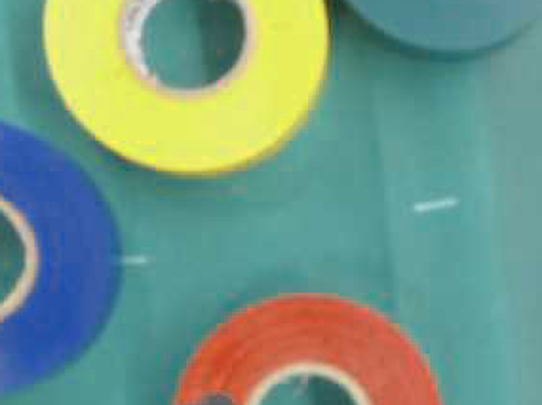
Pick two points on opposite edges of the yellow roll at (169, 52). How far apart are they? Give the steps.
True span ≈ 7.6 cm
Opposite edges: (46, 52), (326, 52)
Span in pixels = 326 - 46 = 280 px
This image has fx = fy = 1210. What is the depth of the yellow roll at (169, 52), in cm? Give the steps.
Depth = focal length × true span / span in pixels = 1210 × 7.6 / 280 = 32.8 cm
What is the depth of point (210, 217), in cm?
35.4
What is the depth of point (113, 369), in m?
0.353
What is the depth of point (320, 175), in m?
0.356
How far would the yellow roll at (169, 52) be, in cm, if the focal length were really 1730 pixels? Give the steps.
Depth = focal length × true span / span in pixels = 1730 × 7.6 / 280 = 47.0 cm
